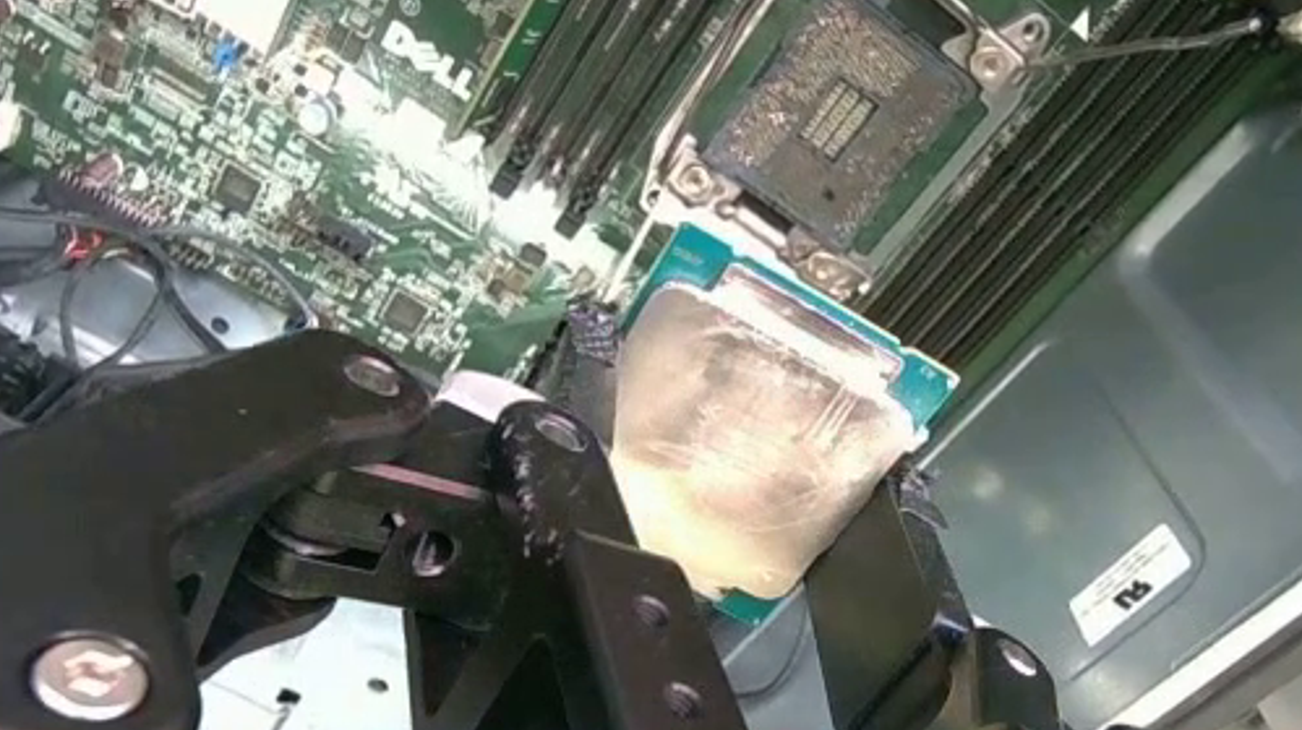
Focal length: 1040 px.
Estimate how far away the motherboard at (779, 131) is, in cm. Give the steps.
Physical size ≈ 33.7 cm
Edges: (19, 131), (1219, 131)
Size in pixels = 1219 − 19 = 1200 px
Distance from the camera = focal length × physical size / size in pixels = 1040 × 33.7 / 1200 = 29.2 cm
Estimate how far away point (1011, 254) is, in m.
0.303
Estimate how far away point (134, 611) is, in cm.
6.6
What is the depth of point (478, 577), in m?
0.109
